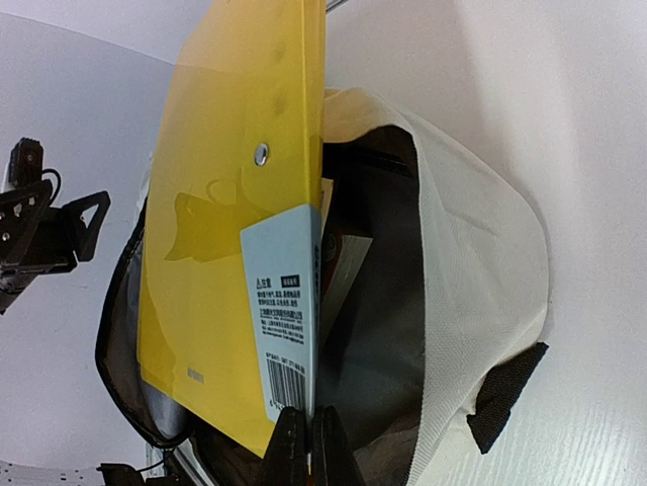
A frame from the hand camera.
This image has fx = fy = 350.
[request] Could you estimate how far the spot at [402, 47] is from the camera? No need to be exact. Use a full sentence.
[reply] Relative to the camera, the spot at [402, 47] sits at a depth of 29 centimetres.
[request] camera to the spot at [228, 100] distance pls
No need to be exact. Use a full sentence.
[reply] The z-distance from the camera to the spot at [228, 100] is 15 centimetres.
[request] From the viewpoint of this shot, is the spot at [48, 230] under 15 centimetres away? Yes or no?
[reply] No
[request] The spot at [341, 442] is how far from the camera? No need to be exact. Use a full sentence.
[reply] In this image, the depth of the spot at [341, 442] is roughly 7 centimetres.
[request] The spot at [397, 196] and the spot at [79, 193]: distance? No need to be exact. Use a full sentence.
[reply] The direct distance between the spot at [397, 196] and the spot at [79, 193] works out to 57 centimetres.
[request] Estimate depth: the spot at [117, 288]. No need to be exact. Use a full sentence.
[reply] The image puts the spot at [117, 288] at a depth of 30 centimetres.
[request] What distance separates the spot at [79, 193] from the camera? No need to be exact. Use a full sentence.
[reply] The spot at [79, 193] lies at roughly 54 centimetres from the camera.
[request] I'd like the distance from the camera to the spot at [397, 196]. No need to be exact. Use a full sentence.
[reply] Relative to the camera, the spot at [397, 196] sits at a depth of 25 centimetres.
